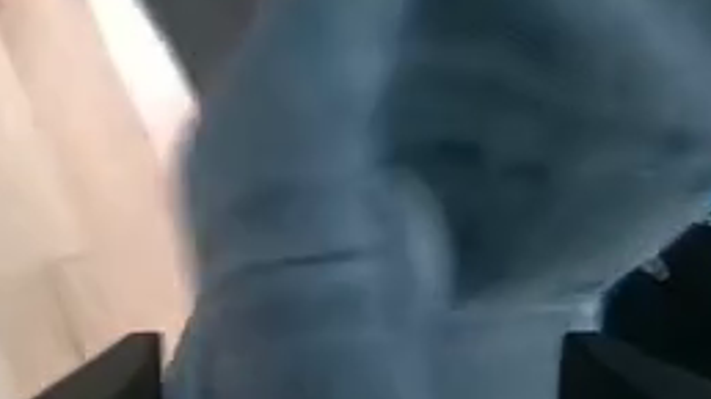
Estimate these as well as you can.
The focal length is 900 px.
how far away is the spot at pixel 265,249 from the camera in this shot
about 10.4 cm
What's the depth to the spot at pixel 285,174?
about 10.3 cm
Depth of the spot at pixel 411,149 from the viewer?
about 11.2 cm
